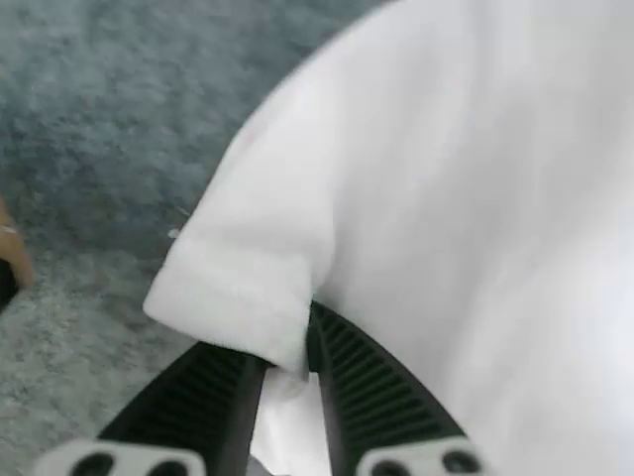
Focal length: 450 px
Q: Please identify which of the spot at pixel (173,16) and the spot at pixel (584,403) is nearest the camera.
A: Pretty sure it's the spot at pixel (173,16).
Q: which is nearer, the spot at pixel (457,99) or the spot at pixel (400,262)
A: The spot at pixel (457,99) is nearer.
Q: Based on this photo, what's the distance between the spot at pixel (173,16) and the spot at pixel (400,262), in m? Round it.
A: Somewhere around 0.08 m.
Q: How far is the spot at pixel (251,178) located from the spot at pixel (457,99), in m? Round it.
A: Roughly 0.05 m.
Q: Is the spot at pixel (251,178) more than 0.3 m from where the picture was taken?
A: no
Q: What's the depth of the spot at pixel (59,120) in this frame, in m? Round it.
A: Roughly 0.10 m from the viewpoint.
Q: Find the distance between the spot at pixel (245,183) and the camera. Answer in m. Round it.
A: Approximately 0.11 m.
